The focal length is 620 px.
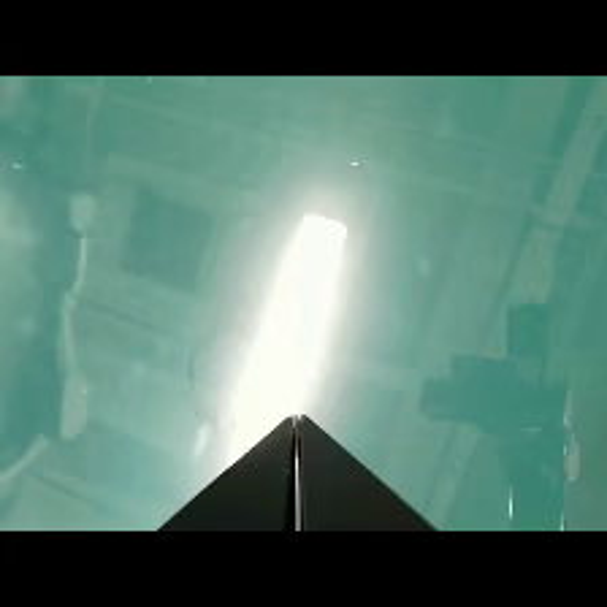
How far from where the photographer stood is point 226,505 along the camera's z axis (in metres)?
0.114

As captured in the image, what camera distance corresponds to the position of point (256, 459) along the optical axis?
137 mm

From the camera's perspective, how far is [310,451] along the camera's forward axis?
14.1 centimetres

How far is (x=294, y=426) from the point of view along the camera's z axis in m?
0.160

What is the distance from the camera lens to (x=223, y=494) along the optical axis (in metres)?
0.119

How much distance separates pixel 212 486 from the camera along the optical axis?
0.123 meters

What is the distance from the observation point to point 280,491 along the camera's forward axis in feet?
0.413

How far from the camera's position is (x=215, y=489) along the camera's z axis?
121mm
